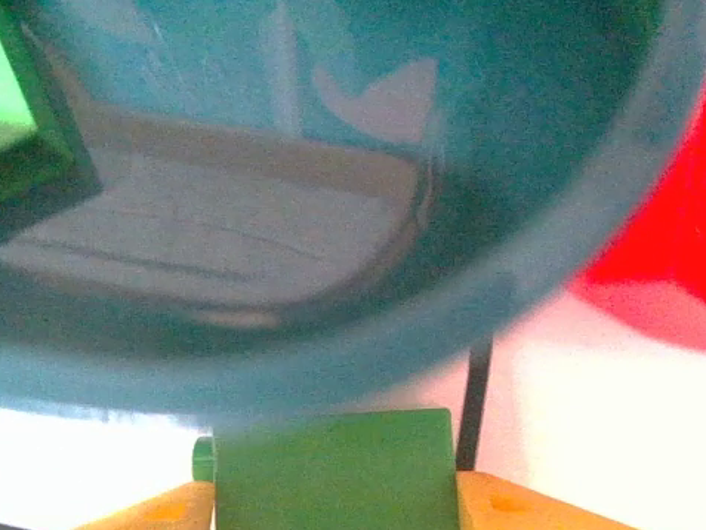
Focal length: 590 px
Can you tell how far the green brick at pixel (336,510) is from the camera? 8.3 cm
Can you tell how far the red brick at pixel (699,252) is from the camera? 8.9 cm
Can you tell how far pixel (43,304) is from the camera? 10.5 cm
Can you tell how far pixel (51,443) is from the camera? 10.6 cm
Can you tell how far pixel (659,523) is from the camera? 10.6 cm
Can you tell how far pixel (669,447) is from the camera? 10.9 cm
